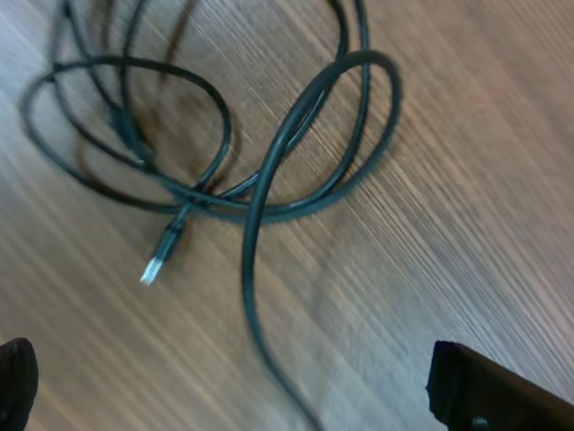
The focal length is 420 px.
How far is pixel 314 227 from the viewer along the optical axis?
19.1 centimetres

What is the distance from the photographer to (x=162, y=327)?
0.204 meters

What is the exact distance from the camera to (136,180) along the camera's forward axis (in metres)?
0.185

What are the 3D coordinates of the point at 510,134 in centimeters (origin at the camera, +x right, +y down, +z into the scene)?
(9.1, -3.4, 18.1)

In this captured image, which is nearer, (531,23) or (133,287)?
(531,23)

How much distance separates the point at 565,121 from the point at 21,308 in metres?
0.266

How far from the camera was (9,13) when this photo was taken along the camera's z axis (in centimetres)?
16.6

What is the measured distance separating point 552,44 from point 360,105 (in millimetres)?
76

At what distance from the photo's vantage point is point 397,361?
20.8cm

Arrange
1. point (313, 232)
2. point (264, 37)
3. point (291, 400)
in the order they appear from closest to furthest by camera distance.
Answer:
point (264, 37)
point (313, 232)
point (291, 400)

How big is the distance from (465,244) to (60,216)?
0.188 m

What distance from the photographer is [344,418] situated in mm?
216

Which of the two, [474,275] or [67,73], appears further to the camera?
[474,275]

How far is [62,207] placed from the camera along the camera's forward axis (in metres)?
0.188

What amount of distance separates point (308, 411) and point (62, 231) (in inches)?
6.01

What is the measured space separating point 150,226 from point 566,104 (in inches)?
7.21

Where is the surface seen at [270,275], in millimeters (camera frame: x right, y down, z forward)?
(-8, 28, 197)

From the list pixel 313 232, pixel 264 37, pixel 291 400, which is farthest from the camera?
pixel 291 400

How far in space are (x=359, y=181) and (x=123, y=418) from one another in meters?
0.177

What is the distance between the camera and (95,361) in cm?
21.0

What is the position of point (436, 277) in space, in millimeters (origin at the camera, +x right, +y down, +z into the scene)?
(67, 28, 197)

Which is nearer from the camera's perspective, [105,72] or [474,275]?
[105,72]

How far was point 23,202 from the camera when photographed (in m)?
0.188
